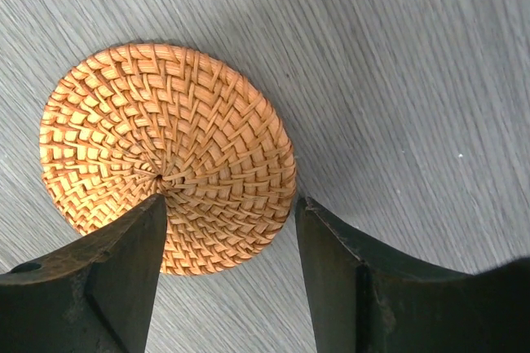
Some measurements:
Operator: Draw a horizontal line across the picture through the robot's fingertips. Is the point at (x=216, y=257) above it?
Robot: no
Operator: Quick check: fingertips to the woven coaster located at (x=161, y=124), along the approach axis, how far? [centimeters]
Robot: 1.5
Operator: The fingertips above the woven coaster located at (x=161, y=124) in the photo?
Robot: no
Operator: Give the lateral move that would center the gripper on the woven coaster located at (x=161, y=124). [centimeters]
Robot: left: 2.6
